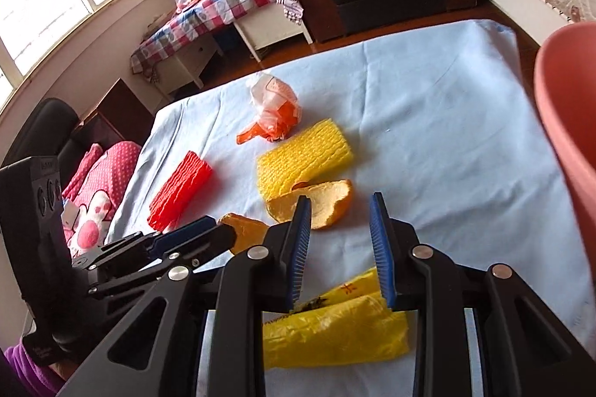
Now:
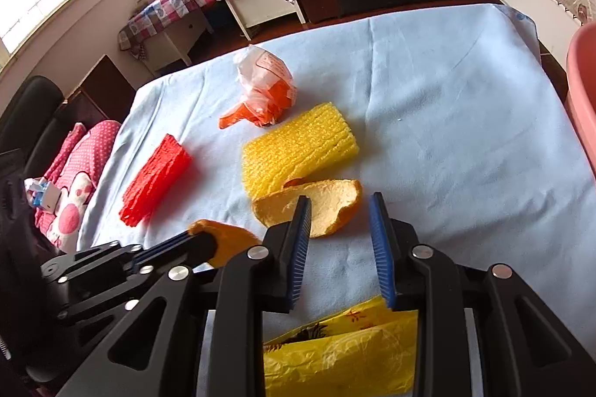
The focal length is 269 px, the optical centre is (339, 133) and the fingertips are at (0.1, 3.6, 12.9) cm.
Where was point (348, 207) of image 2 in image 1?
[341, 200]
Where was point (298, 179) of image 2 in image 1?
[303, 182]
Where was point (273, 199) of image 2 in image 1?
[284, 199]
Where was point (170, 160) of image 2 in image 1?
[194, 173]
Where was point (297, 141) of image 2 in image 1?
[302, 152]
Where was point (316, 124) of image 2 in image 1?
[318, 137]
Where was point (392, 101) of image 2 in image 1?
[382, 115]
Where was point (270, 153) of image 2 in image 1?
[280, 162]
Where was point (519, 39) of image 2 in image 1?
[495, 51]
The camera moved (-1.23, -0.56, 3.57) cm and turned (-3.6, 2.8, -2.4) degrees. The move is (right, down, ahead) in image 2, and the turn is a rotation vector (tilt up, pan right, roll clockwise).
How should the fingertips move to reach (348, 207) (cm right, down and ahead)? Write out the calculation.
Same point in image 1: (341, 200)
Lens distortion: small
Corrected for the turn = (341, 200) rotated by (3.6, -2.8, 2.4) degrees = (325, 182)
Disparity in y = 182 - 207 = -25 px
Pixels from centre = 182 - 133 = 49 px
Depth = (focal length * move down - pixels from centre * move ahead) / disparity = (269 * (-0.56) - 49 * 3.57) / (-25) = (-150.64 - 174.93) / (-25) = -325.57 / (-25) = 13.0 cm
Right of the camera = (x - centre x) * depth / focal length = (348 - 339) * 13.0 / 269 = 0.4 cm
Down from the camera = (y - centre y) * depth / focal length = (207 - 133) * 13.0 / 269 = 3.6 cm
From the fingertips = (right, down, depth) - fingertips = (0.4, 3.6, 13.0) - (0.1, 3.6, 12.9) = (0.3, 0.0, 0.1) cm
Would closing now pinch that exact spot? yes
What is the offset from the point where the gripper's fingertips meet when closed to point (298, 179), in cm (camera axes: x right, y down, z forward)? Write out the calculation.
Same point in image 1: (303, 182)
Lens distortion: small
Corrected for the turn = (303, 182) rotated by (3.6, -2.8, 2.4) degrees = (288, 163)
Disparity in y = 163 - 179 = -16 px
Pixels from centre = 163 - 133 = 30 px
Depth = (focal length * move down - pixels from centre * move ahead) / disparity = (269 * (-0.56) - 30 * 3.57) / (-16) = (-150.64 - 107.1) / (-16) = -257.74 / (-16) = 16.1 cm
Right of the camera = (x - centre x) * depth / focal length = (298 - 339) * 16.1 / 269 = -2.5 cm
Down from the camera = (y - centre y) * depth / focal length = (179 - 133) * 16.1 / 269 = 2.8 cm
From the fingertips = (right, down, depth) - fingertips = (-2.5, 2.8, 16.1) - (0.1, 3.6, 12.9) = (-2.6, -0.8, 3.2) cm
Would closing now pinch that exact spot? no
